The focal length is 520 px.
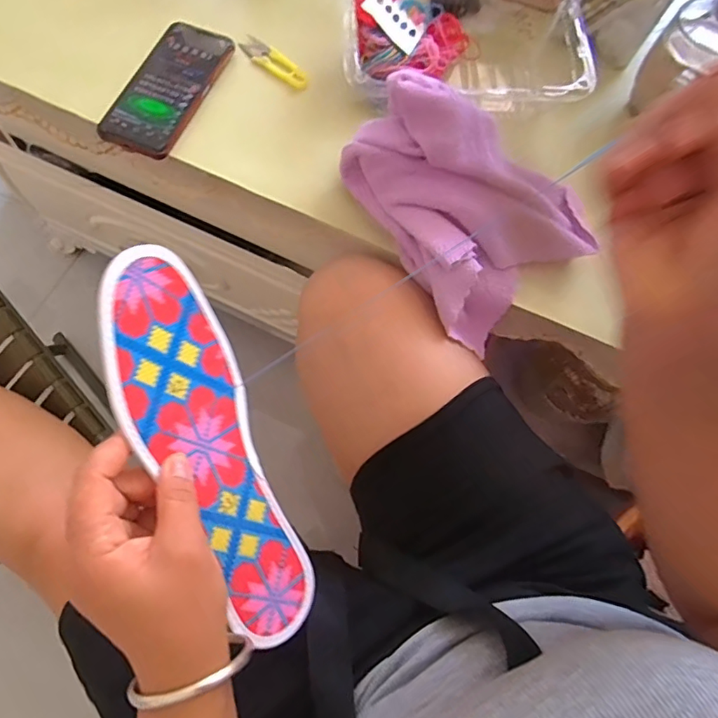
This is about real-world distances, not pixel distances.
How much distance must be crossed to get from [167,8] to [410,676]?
0.668m

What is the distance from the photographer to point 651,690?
0.855 feet

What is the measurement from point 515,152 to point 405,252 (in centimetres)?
30.6

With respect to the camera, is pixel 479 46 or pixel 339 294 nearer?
pixel 339 294

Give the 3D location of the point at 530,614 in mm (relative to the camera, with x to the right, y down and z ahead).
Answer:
(116, 178, 381)

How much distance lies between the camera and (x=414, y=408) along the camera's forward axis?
0.436 metres

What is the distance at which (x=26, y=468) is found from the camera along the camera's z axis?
20.71 inches

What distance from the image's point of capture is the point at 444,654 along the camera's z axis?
357 mm

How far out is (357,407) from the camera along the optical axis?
447 mm

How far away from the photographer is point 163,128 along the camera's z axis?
1.574 ft

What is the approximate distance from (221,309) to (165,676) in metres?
0.637

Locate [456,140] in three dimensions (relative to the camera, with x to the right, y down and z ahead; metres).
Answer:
(0.077, -0.178, 0.427)

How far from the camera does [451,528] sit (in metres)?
0.434

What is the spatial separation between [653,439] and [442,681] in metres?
0.196

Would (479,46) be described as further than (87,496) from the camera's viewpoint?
Yes

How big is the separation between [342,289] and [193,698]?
32.3 centimetres

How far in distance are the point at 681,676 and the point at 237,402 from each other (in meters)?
0.268

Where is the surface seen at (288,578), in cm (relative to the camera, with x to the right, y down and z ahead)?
(-4.7, 14.2, 33.5)

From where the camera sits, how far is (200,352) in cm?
31.4

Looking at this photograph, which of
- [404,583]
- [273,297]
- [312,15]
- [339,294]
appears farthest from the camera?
[273,297]

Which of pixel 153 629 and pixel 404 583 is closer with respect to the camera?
pixel 153 629

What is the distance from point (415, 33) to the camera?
1.689ft

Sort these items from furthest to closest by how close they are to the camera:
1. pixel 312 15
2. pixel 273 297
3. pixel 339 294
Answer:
pixel 273 297 → pixel 312 15 → pixel 339 294
